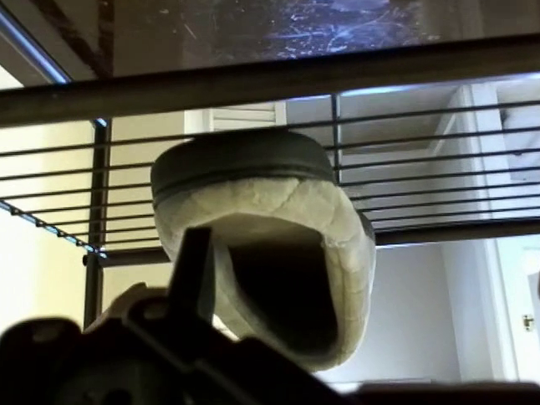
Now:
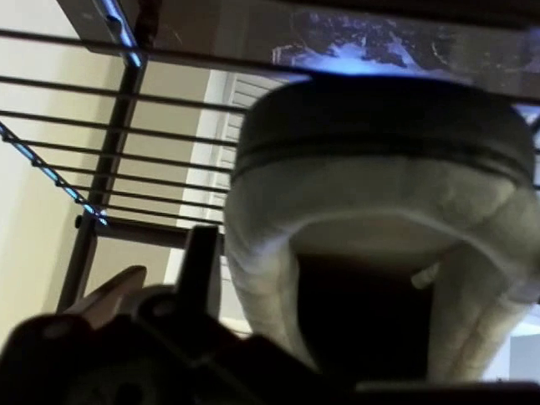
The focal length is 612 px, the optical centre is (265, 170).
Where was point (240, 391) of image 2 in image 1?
on the gripper
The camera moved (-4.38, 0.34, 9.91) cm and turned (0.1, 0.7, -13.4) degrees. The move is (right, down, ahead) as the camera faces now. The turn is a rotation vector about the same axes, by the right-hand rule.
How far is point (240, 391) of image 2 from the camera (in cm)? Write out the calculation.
Match in image 1: it moves with the camera, so can't triangulate
Depth by eye ≈ 8.6 cm
